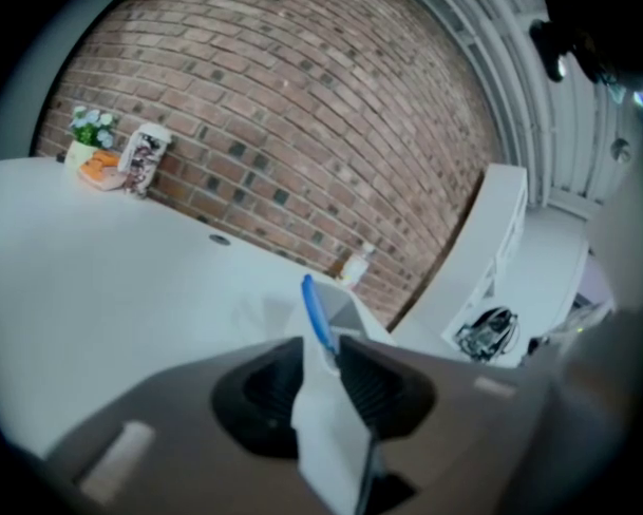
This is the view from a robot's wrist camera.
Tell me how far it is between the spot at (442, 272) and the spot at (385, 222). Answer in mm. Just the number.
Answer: 525
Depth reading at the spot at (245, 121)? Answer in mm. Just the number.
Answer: 333
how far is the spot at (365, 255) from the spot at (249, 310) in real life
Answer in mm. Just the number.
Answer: 434
